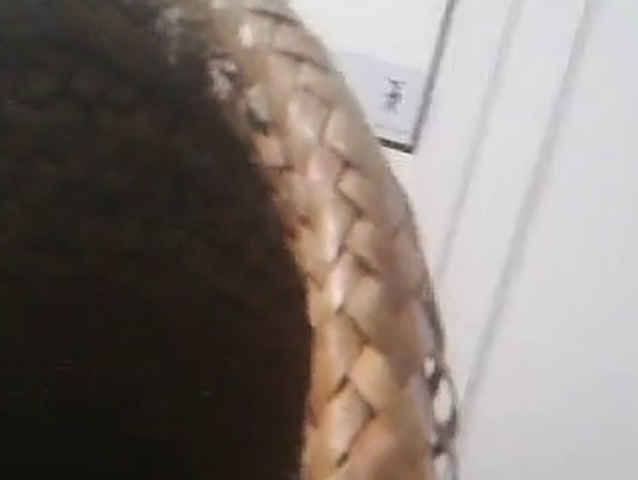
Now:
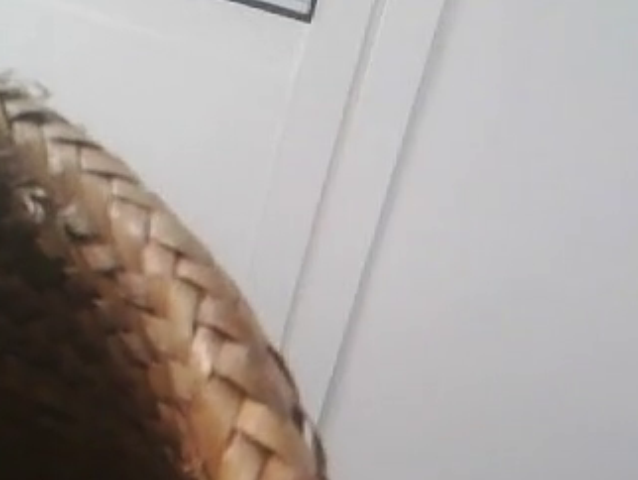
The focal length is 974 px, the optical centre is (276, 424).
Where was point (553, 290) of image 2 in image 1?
out of view
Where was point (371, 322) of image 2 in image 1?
[493, 447]
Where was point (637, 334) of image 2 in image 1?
out of view
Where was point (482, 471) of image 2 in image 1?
out of view
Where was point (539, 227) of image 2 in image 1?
out of view
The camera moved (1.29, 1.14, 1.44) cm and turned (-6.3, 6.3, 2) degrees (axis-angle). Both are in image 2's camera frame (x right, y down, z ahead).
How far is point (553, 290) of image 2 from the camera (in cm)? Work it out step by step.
In image 1: out of view, so can't triangulate
Estimated depth ~ 102.5 cm
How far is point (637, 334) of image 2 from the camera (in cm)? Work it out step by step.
In image 1: out of view, so can't triangulate
Estimated depth ~ 102.8 cm
